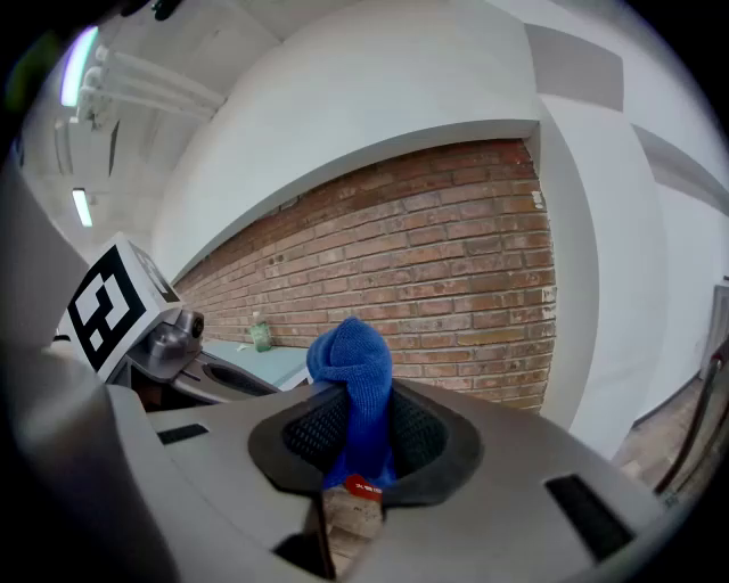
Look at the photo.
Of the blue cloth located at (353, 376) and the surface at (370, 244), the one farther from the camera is the surface at (370, 244).
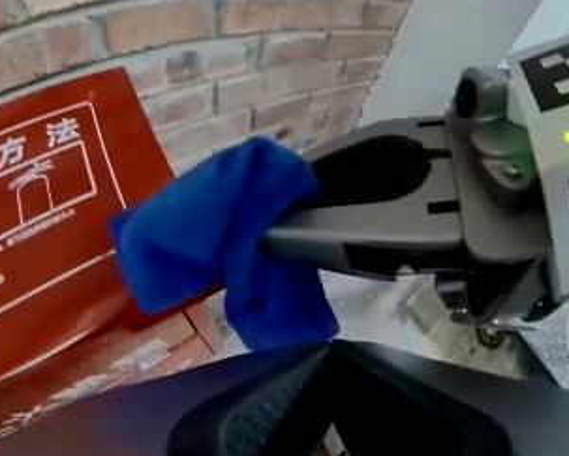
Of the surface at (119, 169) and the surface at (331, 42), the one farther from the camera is the surface at (331, 42).
